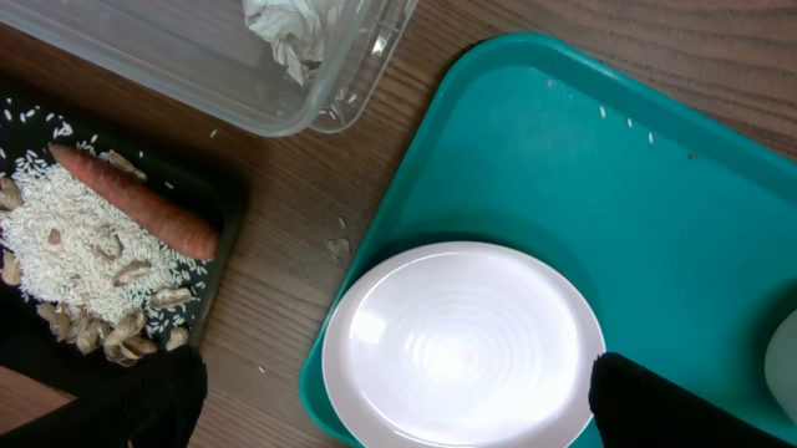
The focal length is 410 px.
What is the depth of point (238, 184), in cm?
27.1
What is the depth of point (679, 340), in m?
0.273
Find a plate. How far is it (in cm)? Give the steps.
Location: (463, 342)
Edge pixels: (324, 344), (604, 344)
Span in pixels = 604 - 324 = 280 px
Actual span ≈ 18.6 cm
Distance from the camera = focal length * actual span / span in pixels = 410 * 18.6 / 280 = 27.2 cm
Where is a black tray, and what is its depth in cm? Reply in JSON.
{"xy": [45, 360], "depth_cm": 30.1}
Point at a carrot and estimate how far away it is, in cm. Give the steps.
Location: (176, 224)
Edge pixels: (125, 212), (143, 185)
Span in pixels = sqrt((143 - 125)^2 + (212 - 185)^2) = 32 px
Actual span ≈ 2.0 cm
Distance from the camera = focal length * actual span / span in pixels = 410 * 2.0 / 32 = 25.6 cm
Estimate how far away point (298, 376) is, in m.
0.307
